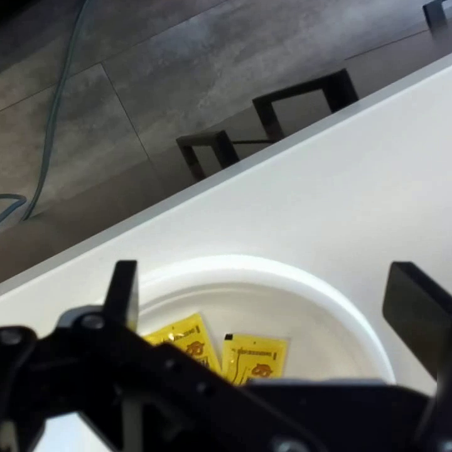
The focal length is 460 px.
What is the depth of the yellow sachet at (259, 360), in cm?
27.9
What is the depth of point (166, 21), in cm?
106.4
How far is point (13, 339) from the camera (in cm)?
10.5
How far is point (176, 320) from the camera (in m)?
0.267
